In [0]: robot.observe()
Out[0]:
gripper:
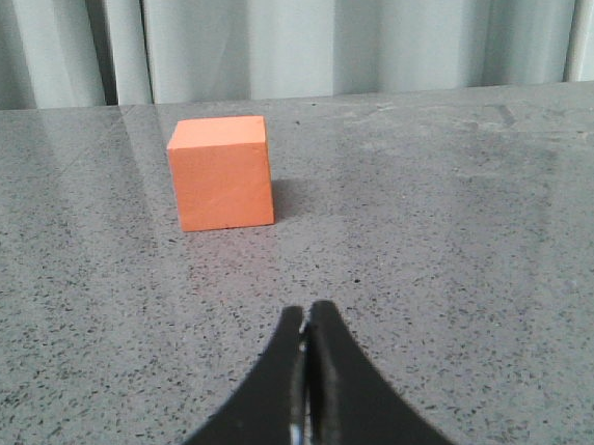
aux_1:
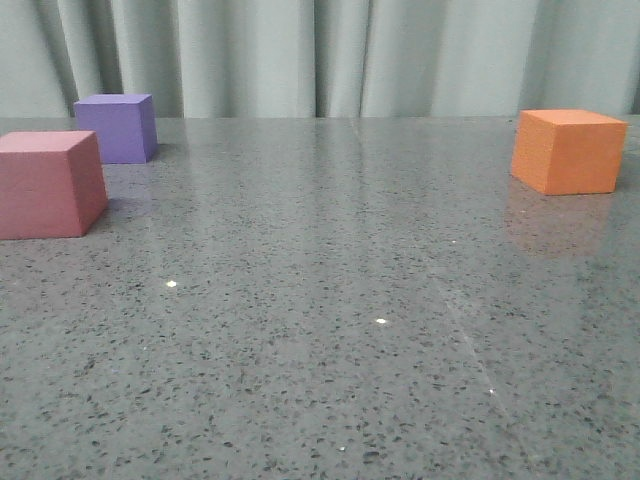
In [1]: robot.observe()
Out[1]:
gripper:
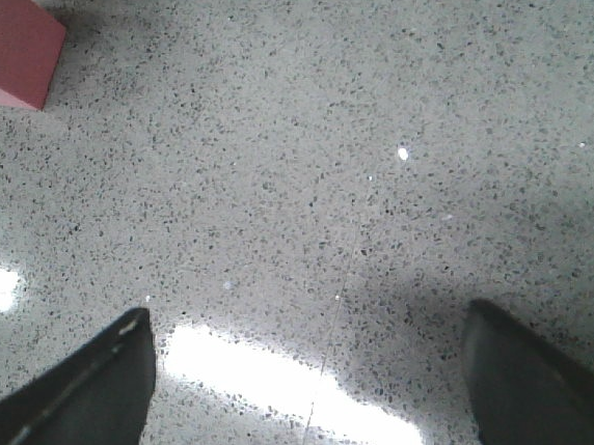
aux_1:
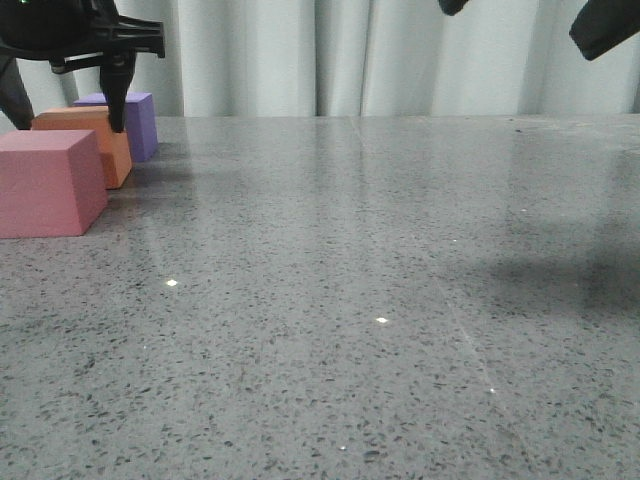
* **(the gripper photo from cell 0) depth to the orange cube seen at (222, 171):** 32.3 centimetres
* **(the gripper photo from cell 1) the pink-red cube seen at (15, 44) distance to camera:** 30.7 centimetres
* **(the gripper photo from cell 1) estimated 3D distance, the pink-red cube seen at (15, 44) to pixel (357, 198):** 22.4 centimetres
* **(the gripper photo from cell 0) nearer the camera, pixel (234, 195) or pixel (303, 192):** pixel (234, 195)
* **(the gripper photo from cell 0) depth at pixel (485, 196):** 36.6 centimetres
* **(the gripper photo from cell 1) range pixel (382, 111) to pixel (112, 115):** 16.7 centimetres
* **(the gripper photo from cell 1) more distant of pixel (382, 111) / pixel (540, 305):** pixel (382, 111)
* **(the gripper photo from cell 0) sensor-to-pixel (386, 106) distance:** 58.9 centimetres
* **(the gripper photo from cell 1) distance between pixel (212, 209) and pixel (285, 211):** 4.3 centimetres
